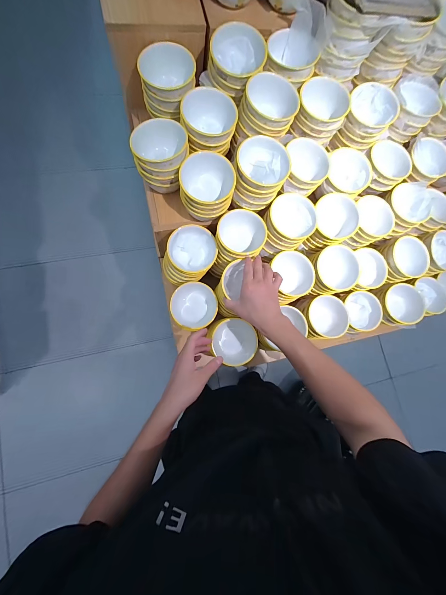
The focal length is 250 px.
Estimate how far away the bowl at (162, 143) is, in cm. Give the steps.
Opposite edges: (129, 141), (187, 141)
True size ≈ 12.6 cm
Size in the image = 187 - 129 = 58 px
Depth = focal length · true size / size in the image = 250 · 12.6 / 58 = 54.3 cm
